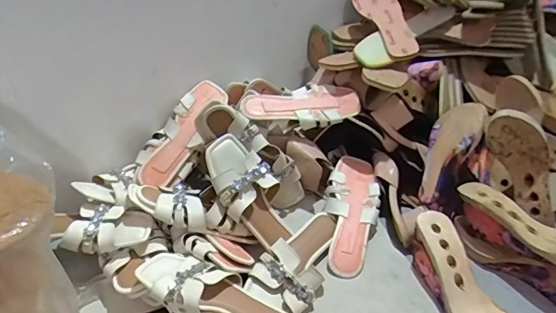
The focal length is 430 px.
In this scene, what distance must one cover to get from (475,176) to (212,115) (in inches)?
18.87

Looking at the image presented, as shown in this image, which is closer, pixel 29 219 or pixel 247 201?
pixel 29 219

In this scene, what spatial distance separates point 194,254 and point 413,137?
481mm

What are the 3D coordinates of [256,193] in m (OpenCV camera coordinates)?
(-0.036, 0.061, 0.710)

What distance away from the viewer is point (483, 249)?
0.72m

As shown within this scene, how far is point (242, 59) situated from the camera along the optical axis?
92.2cm

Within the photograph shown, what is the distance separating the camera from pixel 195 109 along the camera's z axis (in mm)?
785

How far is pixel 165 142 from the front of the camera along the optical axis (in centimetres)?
76.3

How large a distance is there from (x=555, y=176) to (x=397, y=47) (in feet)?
1.30

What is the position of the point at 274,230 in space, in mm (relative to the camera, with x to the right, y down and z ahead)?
(-5, 126, 725)

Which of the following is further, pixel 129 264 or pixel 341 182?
pixel 341 182

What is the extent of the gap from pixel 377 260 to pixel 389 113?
26.3 cm

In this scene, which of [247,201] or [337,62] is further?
[337,62]

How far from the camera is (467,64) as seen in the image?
36.29 inches

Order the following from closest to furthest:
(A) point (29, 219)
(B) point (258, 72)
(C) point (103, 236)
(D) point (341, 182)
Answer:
(A) point (29, 219), (C) point (103, 236), (D) point (341, 182), (B) point (258, 72)

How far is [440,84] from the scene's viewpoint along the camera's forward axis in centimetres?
85.6

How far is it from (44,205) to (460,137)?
0.64 metres

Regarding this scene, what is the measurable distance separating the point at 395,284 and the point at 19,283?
52.0cm

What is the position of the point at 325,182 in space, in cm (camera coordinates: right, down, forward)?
(9.0, 4.9, 81.3)

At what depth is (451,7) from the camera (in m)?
0.84

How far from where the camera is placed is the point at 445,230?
2.221 ft

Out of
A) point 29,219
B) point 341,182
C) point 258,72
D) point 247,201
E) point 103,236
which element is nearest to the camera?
point 29,219

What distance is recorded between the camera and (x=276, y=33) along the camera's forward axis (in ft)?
3.14
